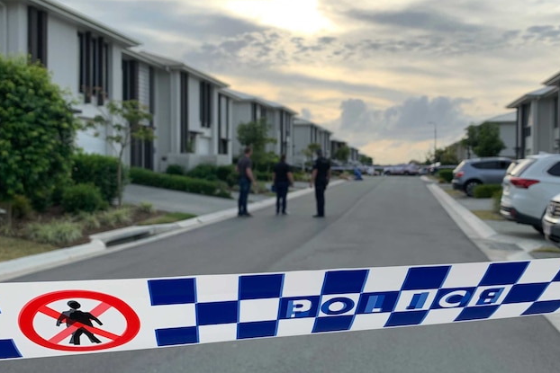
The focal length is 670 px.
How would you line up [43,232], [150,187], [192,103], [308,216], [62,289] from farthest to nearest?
1. [192,103]
2. [150,187]
3. [308,216]
4. [43,232]
5. [62,289]

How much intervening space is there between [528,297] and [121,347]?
2.23 meters

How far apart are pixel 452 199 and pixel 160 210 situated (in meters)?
13.4

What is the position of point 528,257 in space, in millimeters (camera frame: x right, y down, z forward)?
(4001, 1144, 10635)

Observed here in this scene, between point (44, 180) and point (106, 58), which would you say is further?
point (106, 58)

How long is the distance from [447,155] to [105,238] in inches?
2687

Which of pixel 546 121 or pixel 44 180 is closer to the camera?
pixel 44 180

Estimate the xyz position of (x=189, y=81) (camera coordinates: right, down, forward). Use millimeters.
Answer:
(-4974, -5802, 37376)

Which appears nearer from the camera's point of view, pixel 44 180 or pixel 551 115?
pixel 44 180

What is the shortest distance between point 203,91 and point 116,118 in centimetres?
1294

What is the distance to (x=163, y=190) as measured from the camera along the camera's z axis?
89.1 feet

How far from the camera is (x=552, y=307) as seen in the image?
3799 millimetres

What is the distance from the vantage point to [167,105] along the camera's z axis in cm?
3556

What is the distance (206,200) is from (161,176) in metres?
4.18

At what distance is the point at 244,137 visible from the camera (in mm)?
40508

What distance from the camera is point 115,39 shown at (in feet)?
91.0

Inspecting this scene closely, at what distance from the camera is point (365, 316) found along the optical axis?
139 inches

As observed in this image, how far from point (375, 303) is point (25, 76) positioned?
11.4 meters

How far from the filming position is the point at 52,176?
1352 centimetres

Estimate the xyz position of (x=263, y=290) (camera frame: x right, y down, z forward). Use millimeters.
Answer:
(-83, 526, 3385)

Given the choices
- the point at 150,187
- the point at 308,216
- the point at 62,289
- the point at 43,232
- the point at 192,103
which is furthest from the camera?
the point at 192,103

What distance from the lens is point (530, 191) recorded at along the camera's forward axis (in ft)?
44.1

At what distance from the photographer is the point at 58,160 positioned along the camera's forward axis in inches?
527
